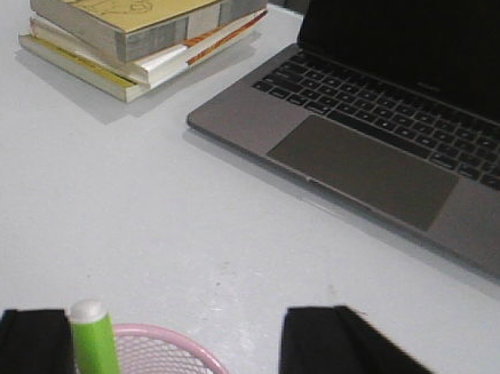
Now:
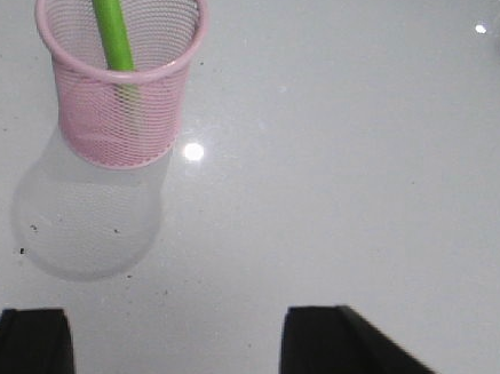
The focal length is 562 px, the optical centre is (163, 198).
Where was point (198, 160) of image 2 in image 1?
out of view
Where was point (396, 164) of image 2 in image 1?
out of view
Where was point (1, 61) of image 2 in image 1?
out of view
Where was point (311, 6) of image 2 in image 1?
hidden
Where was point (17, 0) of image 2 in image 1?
hidden
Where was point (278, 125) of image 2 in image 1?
out of view
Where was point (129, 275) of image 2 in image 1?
out of view
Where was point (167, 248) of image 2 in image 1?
out of view
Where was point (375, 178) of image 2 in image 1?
out of view
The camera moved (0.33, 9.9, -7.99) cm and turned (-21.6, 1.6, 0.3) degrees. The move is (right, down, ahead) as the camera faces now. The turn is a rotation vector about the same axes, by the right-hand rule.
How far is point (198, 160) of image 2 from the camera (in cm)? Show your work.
Match in image 1: out of view, so can't triangulate
Depth by eye ~ 36.9 cm
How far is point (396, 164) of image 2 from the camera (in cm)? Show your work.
Match in image 1: out of view, so can't triangulate
Depth by eye ~ 38.2 cm
